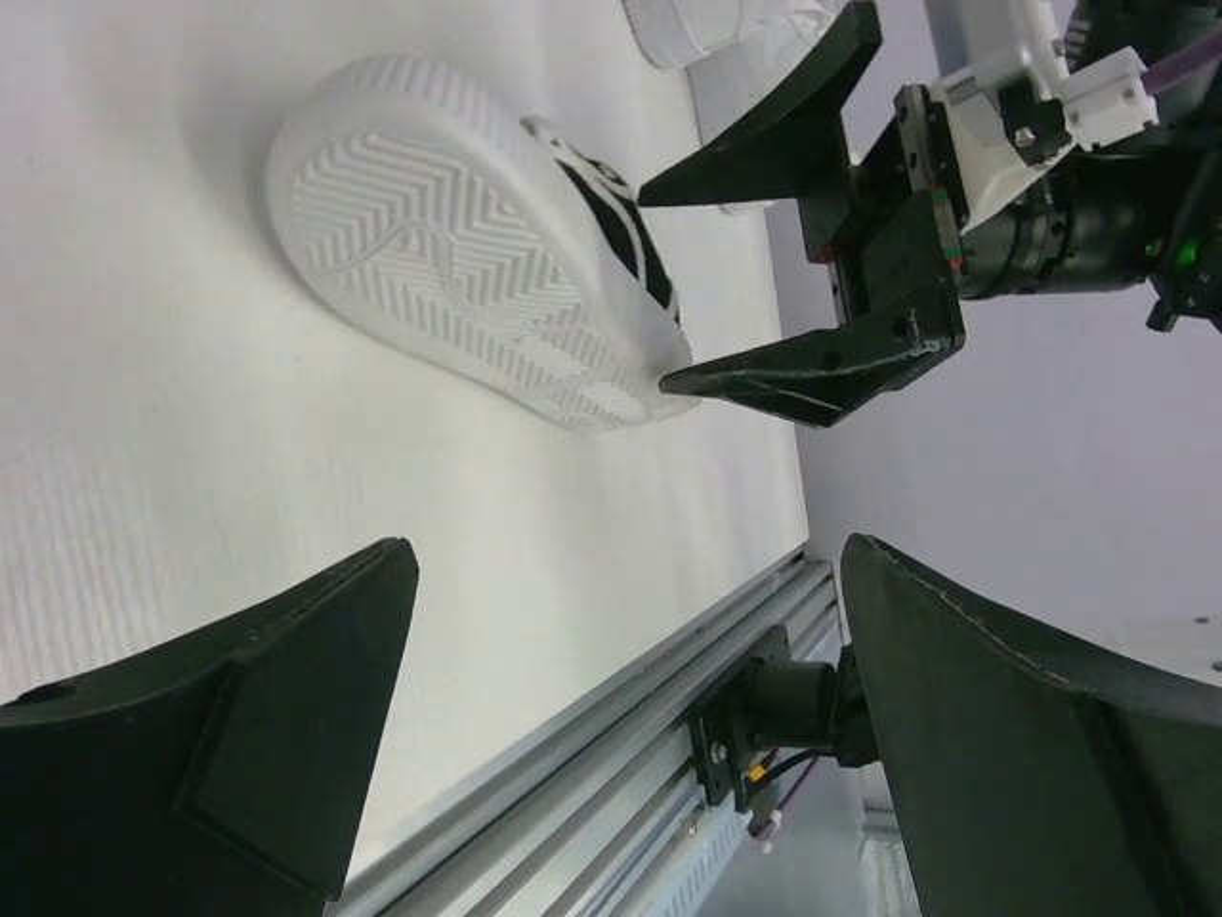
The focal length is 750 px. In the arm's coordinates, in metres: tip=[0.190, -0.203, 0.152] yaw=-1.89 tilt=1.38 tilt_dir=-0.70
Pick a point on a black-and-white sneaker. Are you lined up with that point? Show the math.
Black-and-white sneaker: pixel (482, 247)
Where the gripper would land if lowered vertically: (196, 591)
Error right in the picture ≈ 0.028 m
Error up in the picture ≈ 0.106 m
Picture right, in the arm's axes = (cos(yaw), sin(yaw)) = (cos(-1.89), sin(-1.89)) = (-0.314, -0.949)
Picture up, in the arm's axes = (-sin(yaw), cos(yaw)) = (0.949, -0.314)
Move = error right × picture right + error up × picture up = 0.028 × (-0.314, -0.949) + 0.106 × (0.949, -0.314) = (0.092, -0.060) m
Goal = tip + move = (0.190, -0.203) + (0.092, -0.060) = (0.282, -0.263) m
Length of the move = √(0.092² + (-0.060)²) = 0.110 m
Lined up (within 0.02 m)? 0.110 ≥ 0.02, so no
